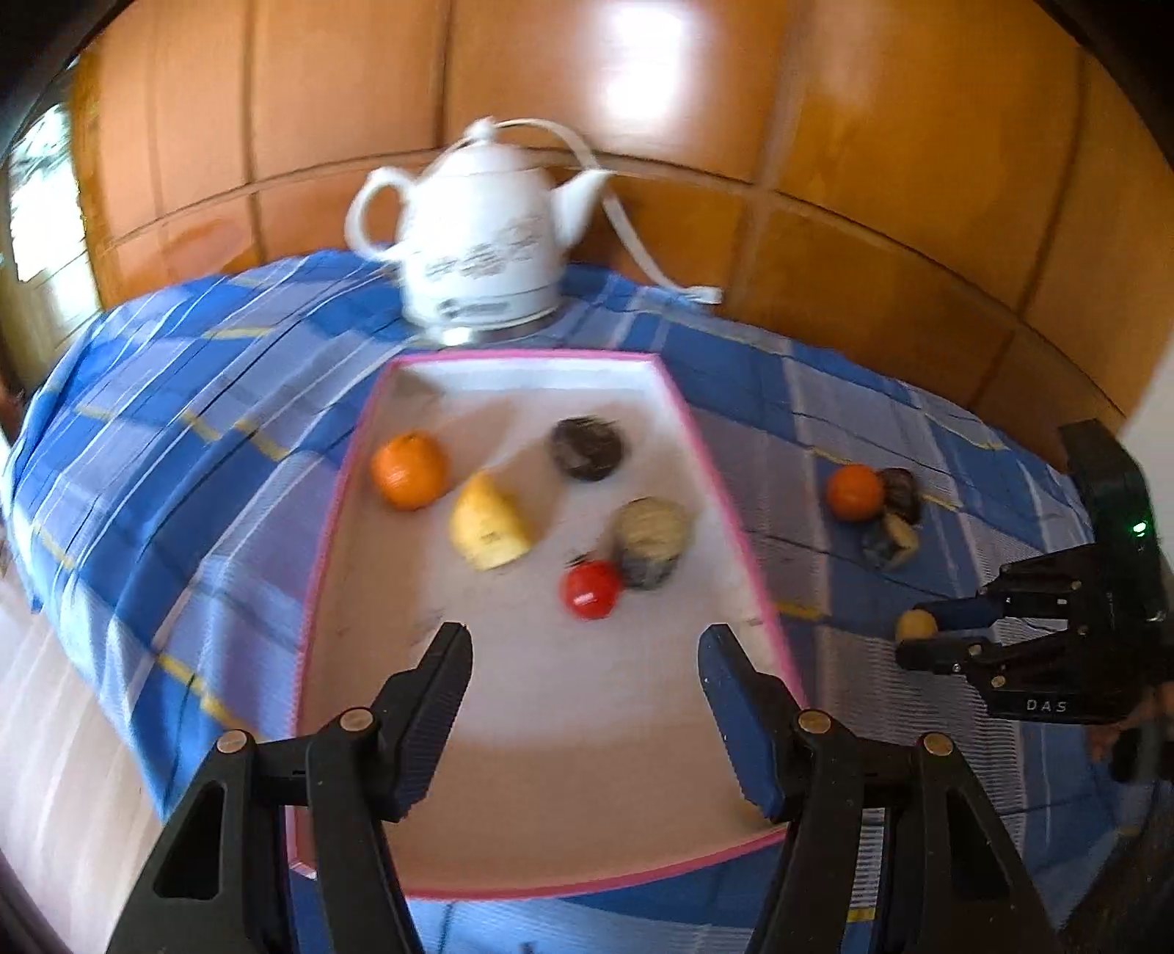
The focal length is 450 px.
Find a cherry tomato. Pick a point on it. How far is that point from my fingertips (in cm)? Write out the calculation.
Where the fingertips would meet: at (582, 629), depth ≈ 13.1 cm
Cherry tomato: at (588, 588), depth ≈ 18.3 cm
Forward = object depth − fingertip depth = 18.3 − 13.1 = 5.2 cm
Right of the fingertips ≈ 0.3 cm
Down from the fingertips ≈ -0.4 cm
Straight-line distance = √(forward² + right² + down²) = √(5.2² + 0.3² + (-0.4)²) = 5.2 cm
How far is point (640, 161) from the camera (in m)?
0.383
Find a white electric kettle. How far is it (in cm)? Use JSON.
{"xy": [486, 233], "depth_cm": 29.6}
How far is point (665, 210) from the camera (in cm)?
41.8
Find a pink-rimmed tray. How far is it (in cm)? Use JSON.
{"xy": [585, 770], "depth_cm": 15.3}
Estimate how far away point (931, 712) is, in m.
0.176
